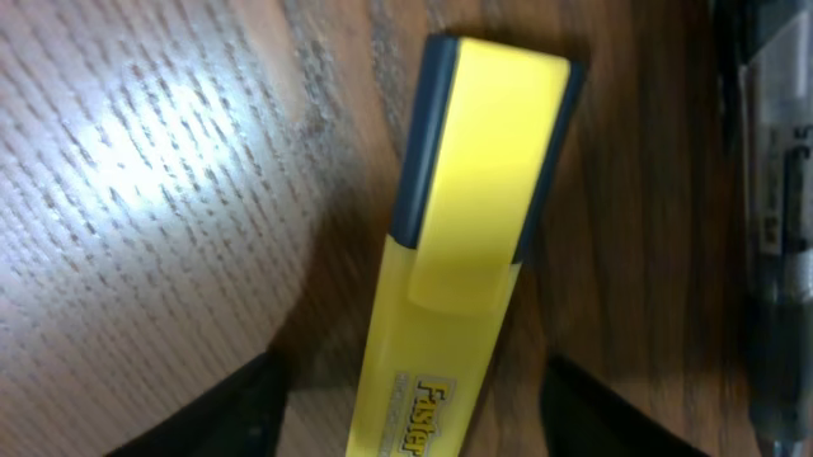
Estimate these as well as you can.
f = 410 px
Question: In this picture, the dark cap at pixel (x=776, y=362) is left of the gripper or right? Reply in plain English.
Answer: Measured against the claw, the dark cap at pixel (x=776, y=362) lies right.

